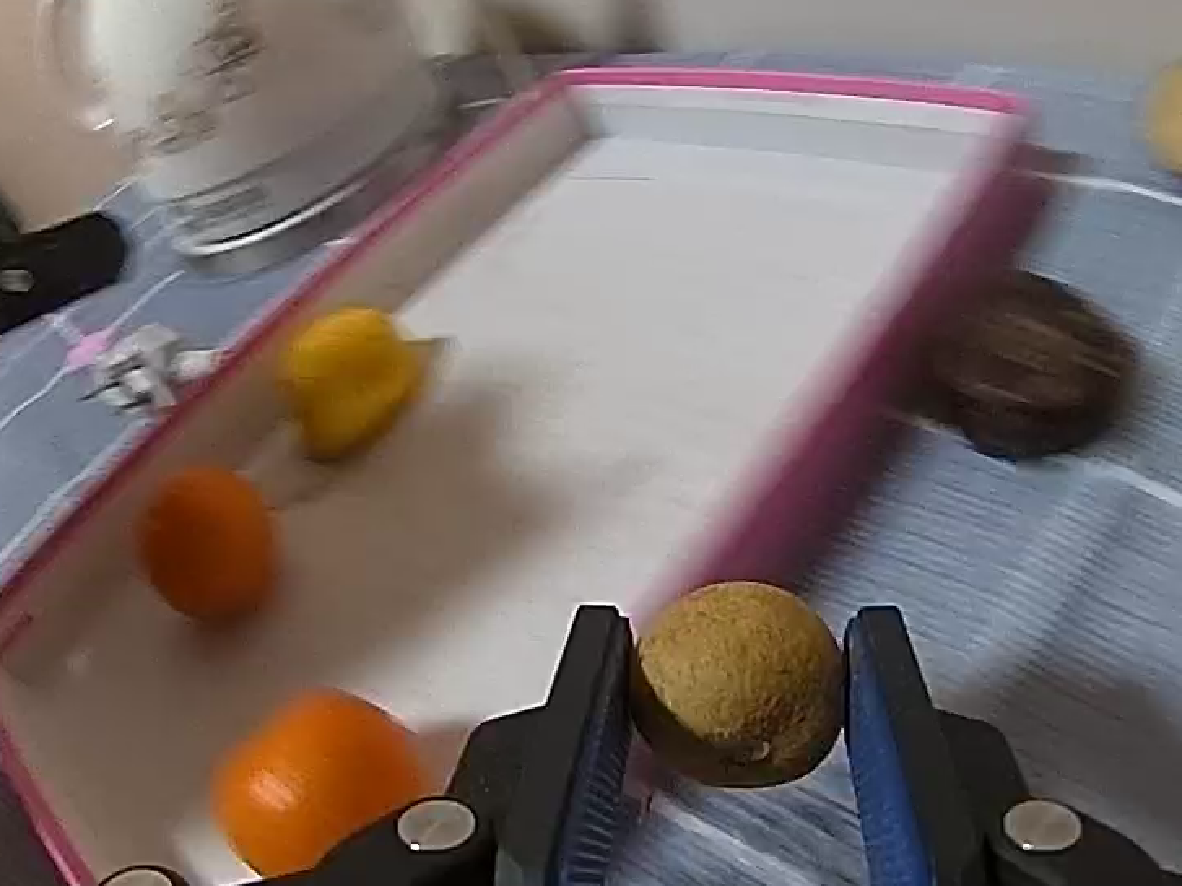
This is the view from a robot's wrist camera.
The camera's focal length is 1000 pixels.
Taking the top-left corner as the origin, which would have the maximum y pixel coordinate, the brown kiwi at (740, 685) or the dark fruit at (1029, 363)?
The brown kiwi
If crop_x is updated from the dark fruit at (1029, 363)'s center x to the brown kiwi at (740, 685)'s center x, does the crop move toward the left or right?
Left
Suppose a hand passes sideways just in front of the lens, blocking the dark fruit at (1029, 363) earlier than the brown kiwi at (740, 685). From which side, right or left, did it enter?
Right
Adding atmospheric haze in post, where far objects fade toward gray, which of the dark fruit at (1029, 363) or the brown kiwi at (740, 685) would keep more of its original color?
The brown kiwi
